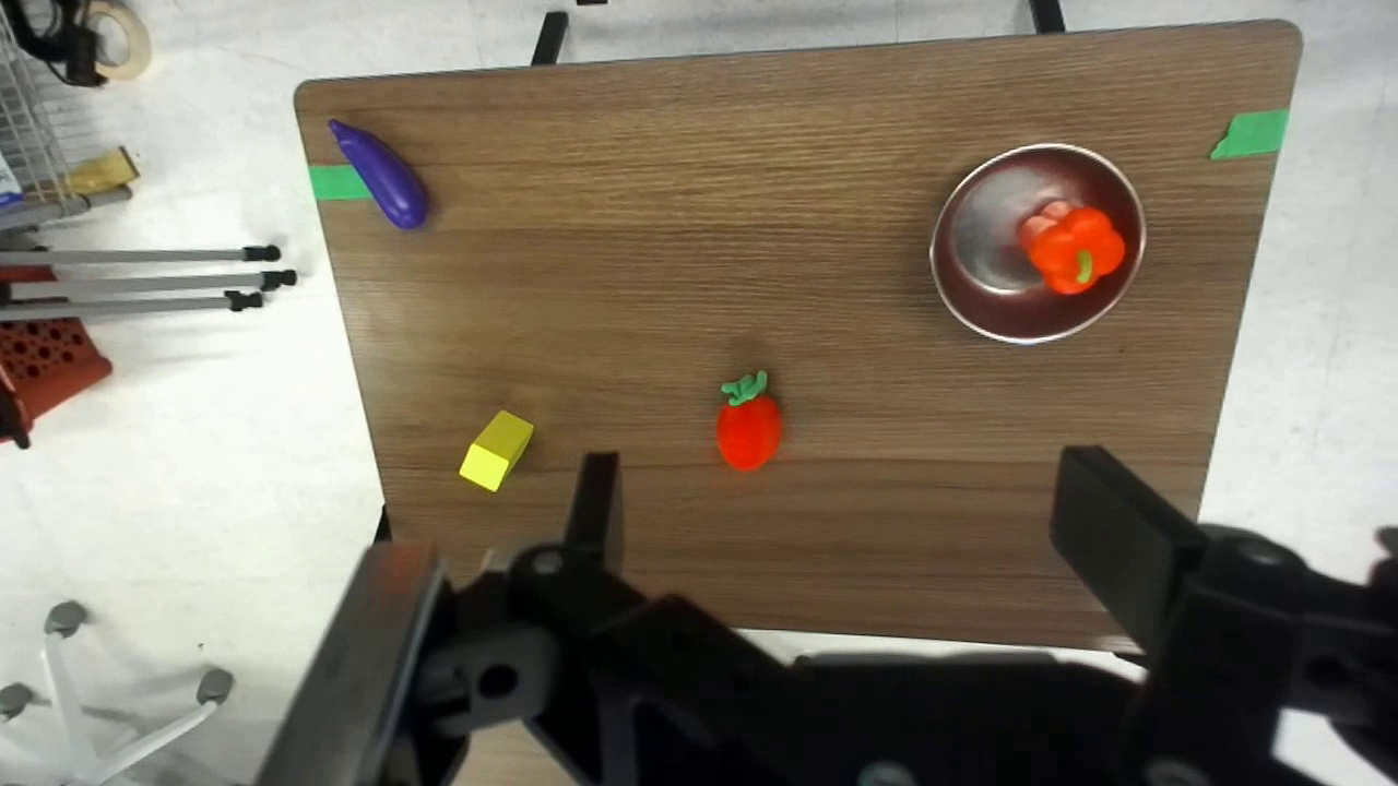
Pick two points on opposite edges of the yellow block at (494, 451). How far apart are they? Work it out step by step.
Real span ~ 6.2 cm
Opposite edges: (473, 484), (518, 417)
Span in pixels = sqrt((518 - 473)**2 + (484 - 417)**2) = 81 px
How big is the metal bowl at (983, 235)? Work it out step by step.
Real span ~ 11.9 cm
Opposite edges: (994, 157), (1081, 330)
Span in pixels = sqrt((1081 - 994)**2 + (330 - 157)**2) = 194 px
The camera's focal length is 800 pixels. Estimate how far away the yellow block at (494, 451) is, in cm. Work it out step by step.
Depth = focal length * real span / span in pixels = 800 * 6.2 / 81 = 61.2 cm
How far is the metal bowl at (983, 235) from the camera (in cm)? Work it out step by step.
Depth = focal length * real span / span in pixels = 800 * 11.9 / 194 = 49.1 cm
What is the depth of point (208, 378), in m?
1.510
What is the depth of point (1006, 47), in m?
0.473
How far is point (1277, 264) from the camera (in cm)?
114.2
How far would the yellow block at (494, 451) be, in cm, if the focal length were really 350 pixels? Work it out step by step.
Depth = focal length * real span / span in pixels = 350 * 6.2 / 81 = 26.8 cm
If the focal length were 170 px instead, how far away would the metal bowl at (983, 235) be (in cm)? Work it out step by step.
Depth = focal length * real span / span in pixels = 170 * 11.9 / 194 = 10.4 cm
